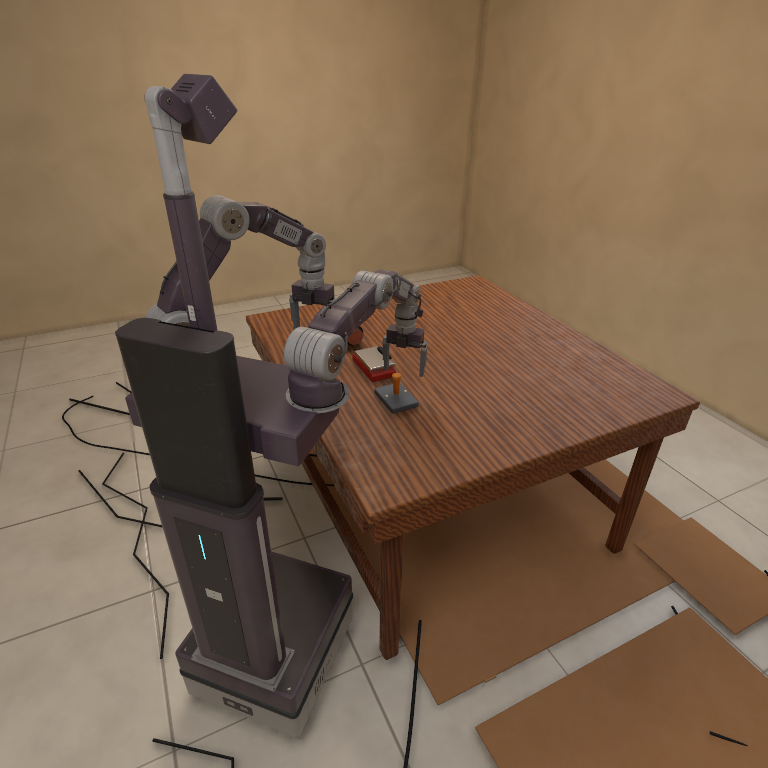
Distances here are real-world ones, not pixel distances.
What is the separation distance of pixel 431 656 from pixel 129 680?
0.990m

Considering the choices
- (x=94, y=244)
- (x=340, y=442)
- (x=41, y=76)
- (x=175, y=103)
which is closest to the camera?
(x=175, y=103)

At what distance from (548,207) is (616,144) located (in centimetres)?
69.6

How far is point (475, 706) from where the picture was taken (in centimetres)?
165.7

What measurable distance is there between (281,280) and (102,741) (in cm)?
341.6

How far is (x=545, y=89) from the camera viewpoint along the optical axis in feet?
12.022

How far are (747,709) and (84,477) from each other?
9.014 feet

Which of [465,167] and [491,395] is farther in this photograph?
[465,167]

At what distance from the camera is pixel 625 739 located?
1.562 m

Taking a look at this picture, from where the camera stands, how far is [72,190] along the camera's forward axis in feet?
11.323

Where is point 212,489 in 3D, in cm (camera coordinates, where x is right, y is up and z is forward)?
(-36.5, -22.5, 112.4)

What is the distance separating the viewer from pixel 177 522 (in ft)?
3.947

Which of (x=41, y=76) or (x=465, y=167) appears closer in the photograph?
(x=41, y=76)

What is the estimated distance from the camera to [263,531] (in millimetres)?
1221

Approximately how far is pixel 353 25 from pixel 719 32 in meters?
2.308

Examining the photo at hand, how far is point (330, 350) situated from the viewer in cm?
111.5

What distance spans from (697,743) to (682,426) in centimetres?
95.8

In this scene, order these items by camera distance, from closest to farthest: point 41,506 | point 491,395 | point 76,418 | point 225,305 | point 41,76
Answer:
point 491,395, point 41,506, point 76,418, point 41,76, point 225,305

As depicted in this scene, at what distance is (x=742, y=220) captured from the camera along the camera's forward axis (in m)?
2.688

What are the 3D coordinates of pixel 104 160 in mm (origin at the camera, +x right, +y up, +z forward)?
(-1827, 1461, 3448)

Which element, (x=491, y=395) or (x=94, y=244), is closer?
(x=491, y=395)

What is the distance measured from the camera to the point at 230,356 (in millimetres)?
980

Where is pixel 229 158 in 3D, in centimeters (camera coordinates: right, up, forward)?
(-110.4, 161.1, 376.8)
